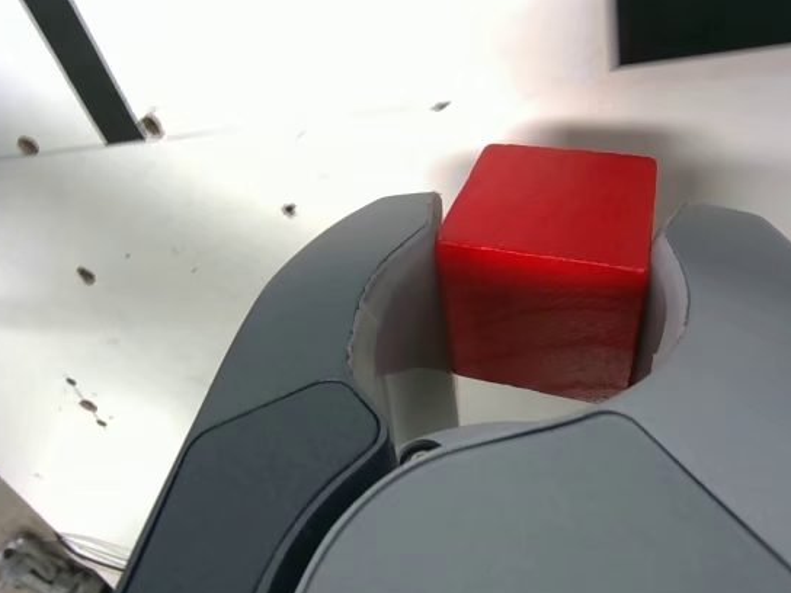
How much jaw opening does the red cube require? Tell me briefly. The red cube: about 3.8 centimeters.
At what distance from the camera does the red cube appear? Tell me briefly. It's 10.7 centimeters away.
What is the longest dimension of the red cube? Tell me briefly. around 5.3 centimeters
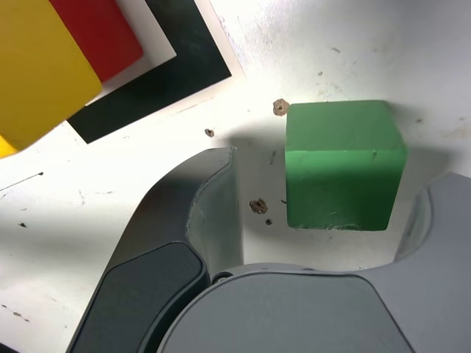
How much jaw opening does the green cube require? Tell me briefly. The green cube: about 3.9 centimeters.
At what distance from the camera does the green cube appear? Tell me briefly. It's 9.8 centimeters away.
